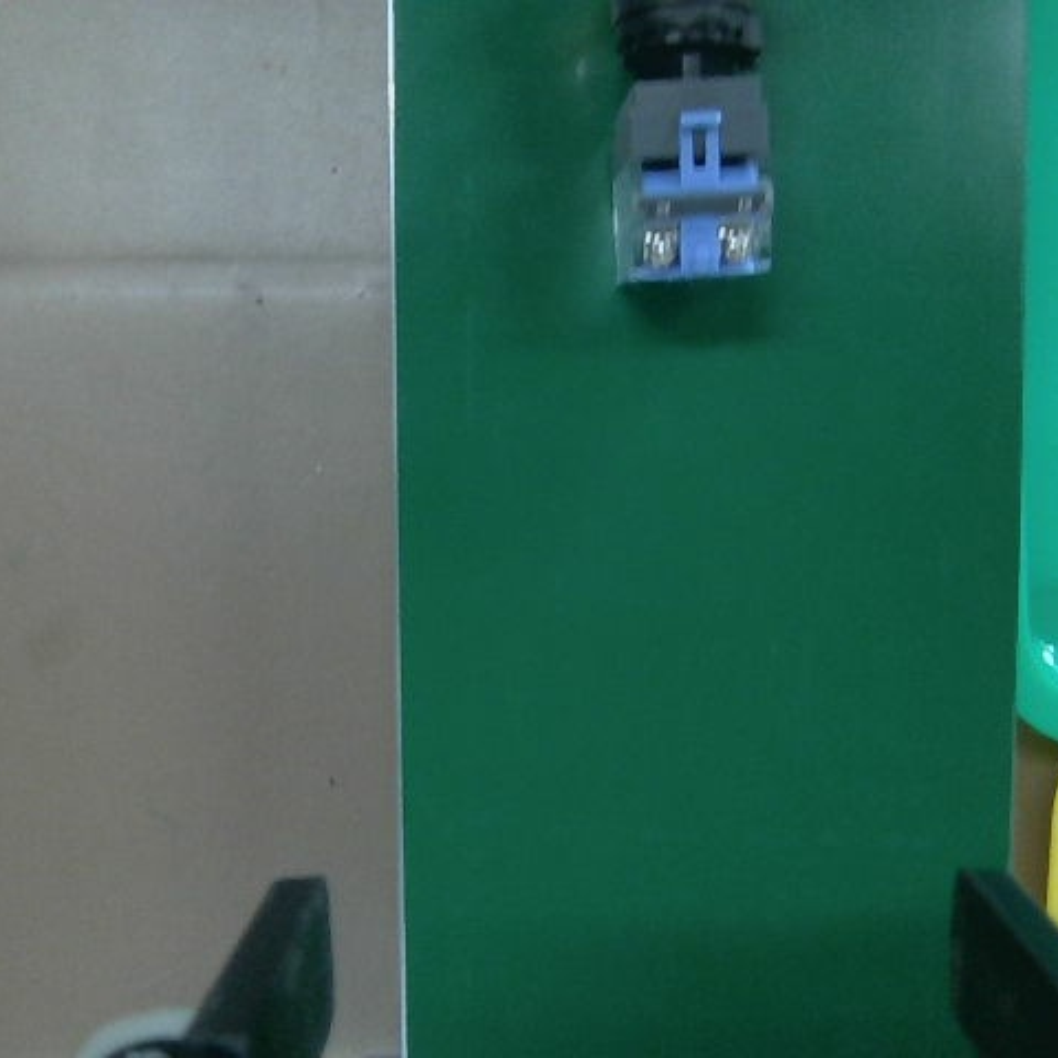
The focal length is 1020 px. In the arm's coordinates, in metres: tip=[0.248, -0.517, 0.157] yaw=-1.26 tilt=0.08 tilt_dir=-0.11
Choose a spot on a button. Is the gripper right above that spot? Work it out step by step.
Button: at (691, 190)
Going straight down, the gripper lands at: (600, 770)
Offset right in the picture ~ 0.020 m
Offset up in the picture ~ 0.131 m
Picture right, in the arm's axes = (cos(yaw), sin(yaw)) = (cos(-1.26), sin(-1.26)) = (0.306, -0.952)
Picture up, in the arm's axes = (-sin(yaw), cos(yaw)) = (0.952, 0.306)
Move = offset right * picture right + offset up * picture up = 0.020 * (0.306, -0.952) + 0.131 * (0.952, 0.306) = (0.131, 0.021) m
Goal = tip + move = (0.248, -0.517) + (0.131, 0.021) = (0.379, -0.496) m
Distance to move = sqrt(0.131**2 + 0.021**2) = 0.133 m
Lined up (within 0.02 m)? 0.133 >= 0.02, so no
